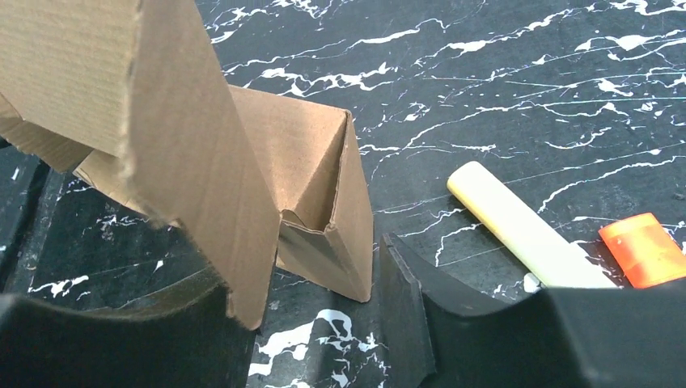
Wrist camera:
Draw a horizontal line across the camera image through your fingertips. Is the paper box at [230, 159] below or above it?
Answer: Above.
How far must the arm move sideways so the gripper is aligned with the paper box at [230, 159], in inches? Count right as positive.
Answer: -0.7
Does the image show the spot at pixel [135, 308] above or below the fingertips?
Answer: Below.
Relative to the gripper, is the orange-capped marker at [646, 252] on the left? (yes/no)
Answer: No.
